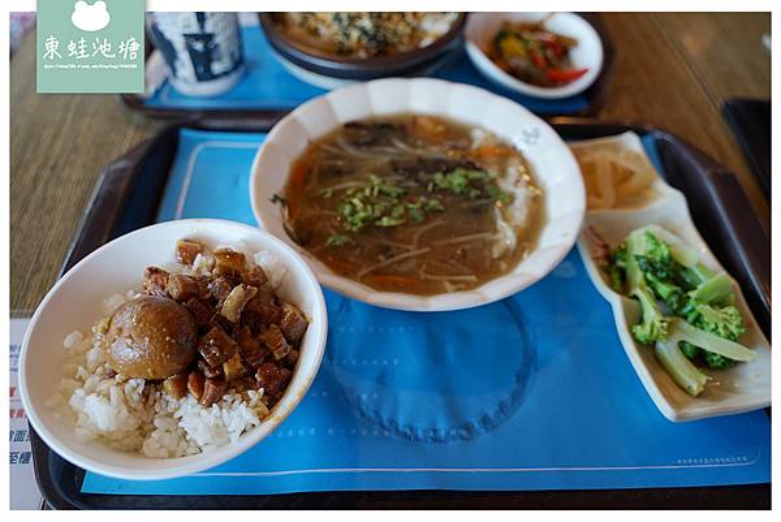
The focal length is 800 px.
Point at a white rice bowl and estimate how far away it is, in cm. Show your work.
Pixel: (128, 406)
Edges: (29, 417), (318, 289)
Size in the image = sqrt((318 - 29)^2 + (417 - 289)^2) = 316 px
Physical size ≈ 13.9 cm
Depth = focal length * physical size / size in the image = 800 * 13.9 / 316 = 35.2 cm
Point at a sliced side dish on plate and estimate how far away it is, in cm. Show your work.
Pixel: (667, 289)
Edges: (591, 141), (732, 412)
Size in the image = sqrt((732 - 591)^2 + (412 - 141)^2) = 305 px
Physical size ≈ 16.4 cm
Depth = focal length * physical size / size in the image = 800 * 16.4 / 305 = 43.0 cm
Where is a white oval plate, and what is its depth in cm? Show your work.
Pixel: (438, 104)
Edges: (260, 149), (583, 201)
Size in the image = sqrt((583 - 260)^2 + (201 - 149)^2) = 327 px
Physical size ≈ 19.8 cm
Depth = focal length * physical size / size in the image = 800 * 19.8 / 327 = 48.4 cm
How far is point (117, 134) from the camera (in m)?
0.531
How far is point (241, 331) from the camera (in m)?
0.361
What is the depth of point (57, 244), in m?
0.465
